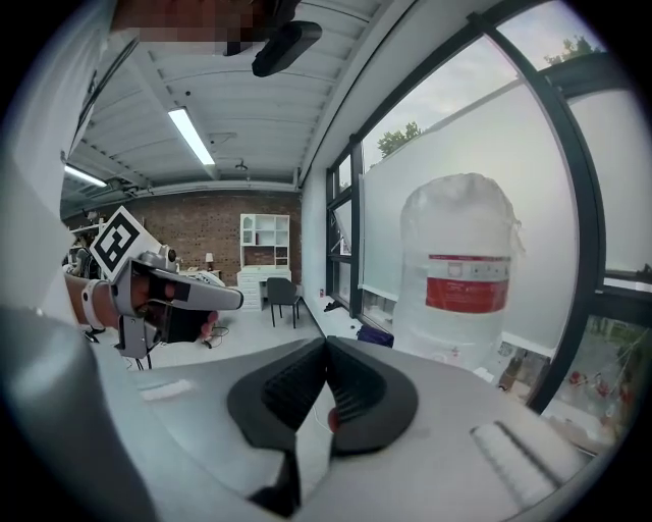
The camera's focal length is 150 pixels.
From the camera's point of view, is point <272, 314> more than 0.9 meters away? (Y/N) Y
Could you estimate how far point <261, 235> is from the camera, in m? 2.99 meters
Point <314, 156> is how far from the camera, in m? 2.18 meters
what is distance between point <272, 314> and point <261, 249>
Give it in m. 1.55 meters
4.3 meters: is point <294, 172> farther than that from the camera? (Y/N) N
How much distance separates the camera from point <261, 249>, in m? 3.12 meters
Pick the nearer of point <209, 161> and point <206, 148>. point <206, 148>
